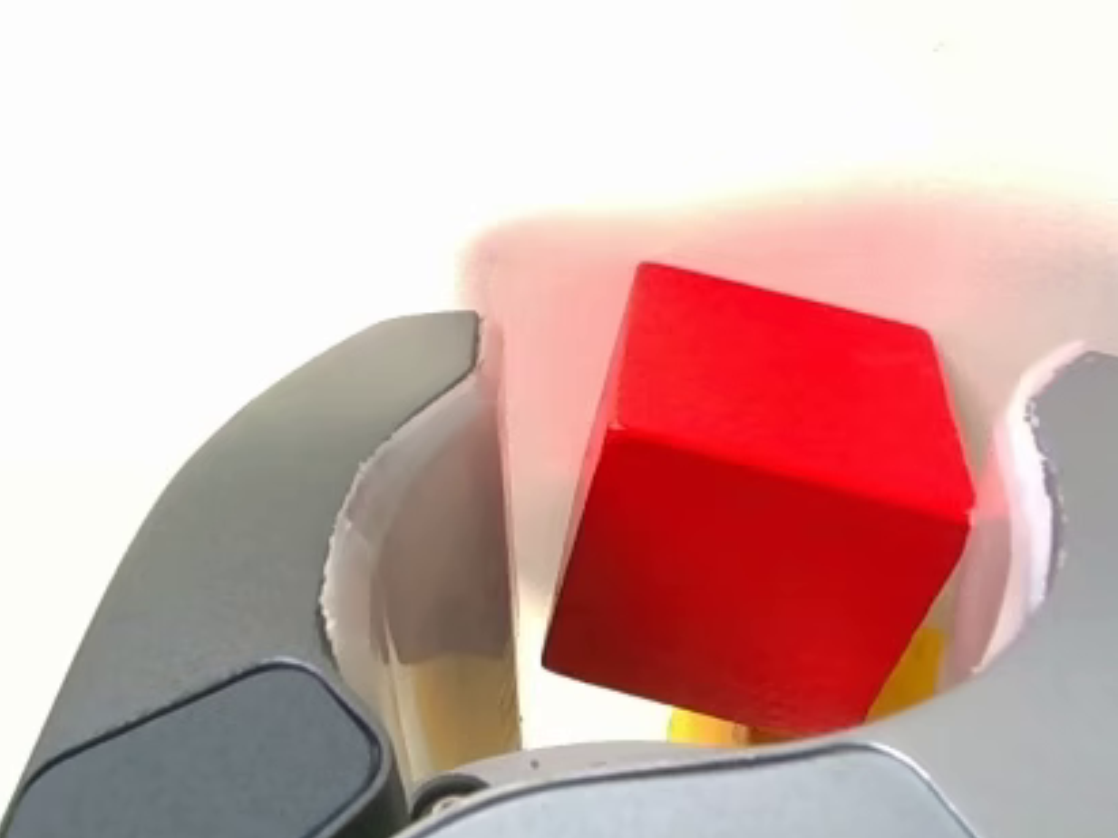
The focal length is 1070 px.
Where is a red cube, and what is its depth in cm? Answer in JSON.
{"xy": [773, 496], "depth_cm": 10.2}
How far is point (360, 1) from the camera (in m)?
0.131
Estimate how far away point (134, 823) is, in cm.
6.5
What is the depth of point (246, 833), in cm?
6.4
